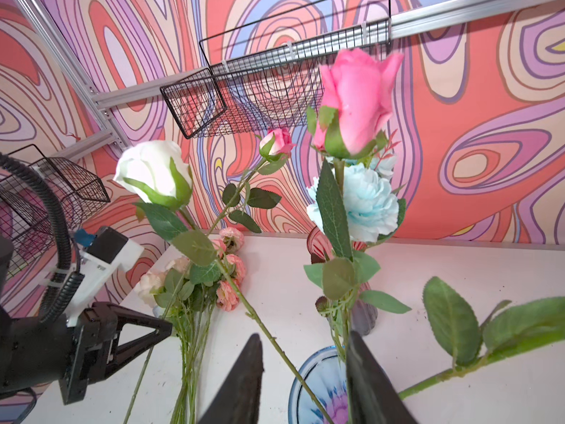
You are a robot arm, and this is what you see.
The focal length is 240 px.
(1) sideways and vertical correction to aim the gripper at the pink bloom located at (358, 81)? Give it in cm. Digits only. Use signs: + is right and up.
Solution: [+3.5, +8.5]
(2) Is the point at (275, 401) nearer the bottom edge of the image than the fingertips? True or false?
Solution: true
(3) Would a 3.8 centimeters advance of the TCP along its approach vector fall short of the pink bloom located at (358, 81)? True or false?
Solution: true
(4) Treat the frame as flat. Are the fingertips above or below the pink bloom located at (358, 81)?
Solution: below
